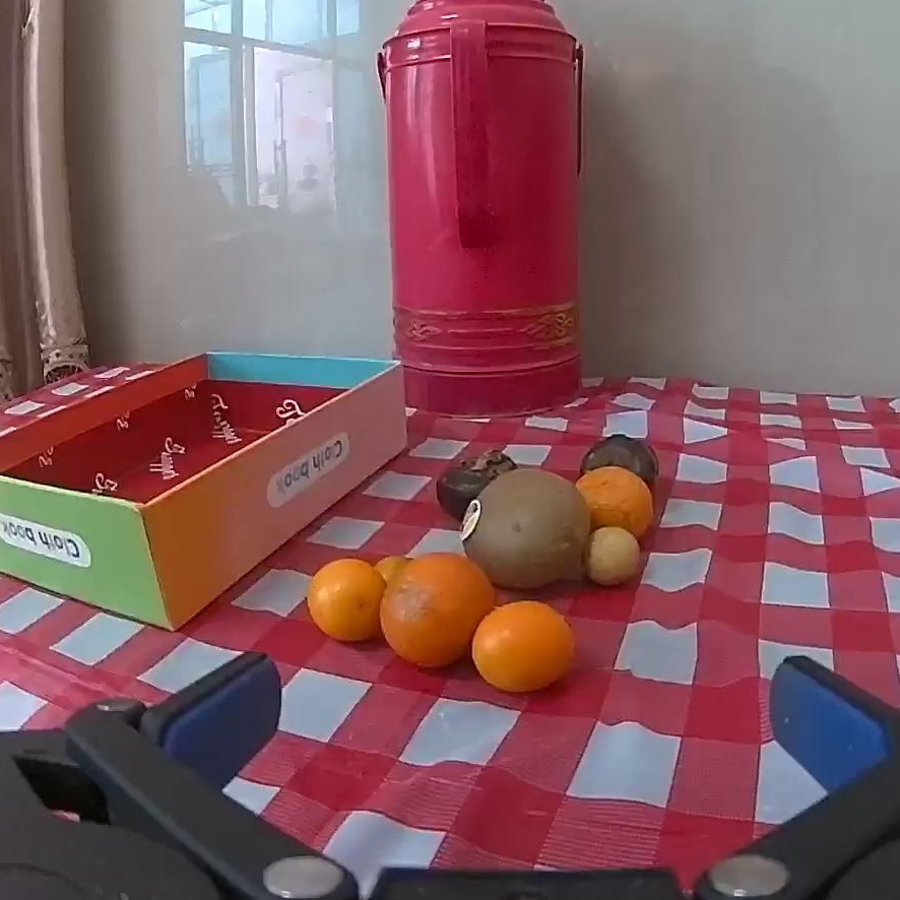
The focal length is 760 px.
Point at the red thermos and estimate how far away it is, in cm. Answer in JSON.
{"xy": [487, 198], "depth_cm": 47.3}
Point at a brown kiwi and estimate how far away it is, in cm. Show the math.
Position in the image: (533, 539)
Edges: (464, 518), (588, 542)
Apparent size = √((588 - 464)² + (542 - 518)²) = 126 px
Real size ≈ 5.2 cm
Distance from the camera = focal length · real size / apparent size = 760 · 5.2 / 126 = 31.4 cm
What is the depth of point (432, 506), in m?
0.398
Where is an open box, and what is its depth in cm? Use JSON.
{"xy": [181, 493], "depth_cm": 27.8}
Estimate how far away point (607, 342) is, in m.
0.648
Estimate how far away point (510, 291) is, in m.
0.514
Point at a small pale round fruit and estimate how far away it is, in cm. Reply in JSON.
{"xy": [611, 556], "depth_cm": 30.9}
